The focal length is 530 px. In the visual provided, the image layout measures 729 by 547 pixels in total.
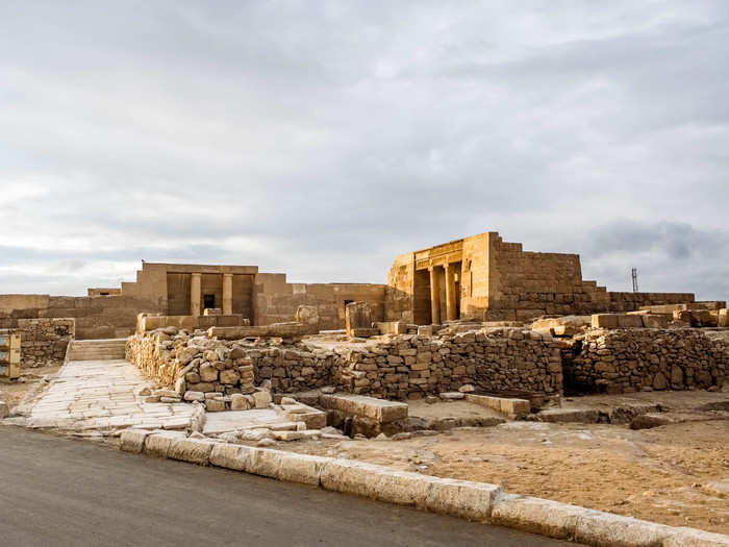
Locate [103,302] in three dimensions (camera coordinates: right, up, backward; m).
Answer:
(-9.10, -1.02, -18.44)

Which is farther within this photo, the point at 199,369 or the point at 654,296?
the point at 654,296

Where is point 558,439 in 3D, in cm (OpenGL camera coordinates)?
(261, -223, -711)

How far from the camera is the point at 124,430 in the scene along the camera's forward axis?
19.4ft

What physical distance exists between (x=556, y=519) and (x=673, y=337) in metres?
10.9

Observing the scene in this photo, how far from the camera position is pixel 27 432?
6.28 meters

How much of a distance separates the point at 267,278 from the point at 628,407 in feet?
46.4

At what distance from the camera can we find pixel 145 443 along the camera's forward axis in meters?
5.61

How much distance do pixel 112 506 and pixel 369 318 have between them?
13382 mm

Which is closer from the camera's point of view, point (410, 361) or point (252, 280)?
point (410, 361)

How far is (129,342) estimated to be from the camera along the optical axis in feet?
50.5

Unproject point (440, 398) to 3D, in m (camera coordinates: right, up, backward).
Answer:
(1.46, -2.41, -10.21)

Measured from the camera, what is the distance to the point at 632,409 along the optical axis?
977 centimetres

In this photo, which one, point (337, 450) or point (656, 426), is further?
point (656, 426)

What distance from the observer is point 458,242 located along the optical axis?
19.8 m

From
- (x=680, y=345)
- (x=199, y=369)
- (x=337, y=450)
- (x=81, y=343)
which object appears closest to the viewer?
(x=337, y=450)

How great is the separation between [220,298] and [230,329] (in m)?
10.1

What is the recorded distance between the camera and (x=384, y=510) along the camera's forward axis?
13.0 ft

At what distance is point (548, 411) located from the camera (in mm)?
9227

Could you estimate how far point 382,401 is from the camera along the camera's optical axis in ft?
28.3

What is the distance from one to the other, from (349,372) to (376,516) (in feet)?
20.8

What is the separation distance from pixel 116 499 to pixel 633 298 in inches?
814

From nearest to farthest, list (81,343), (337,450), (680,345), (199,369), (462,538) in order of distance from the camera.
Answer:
(462,538) → (337,450) → (199,369) → (680,345) → (81,343)
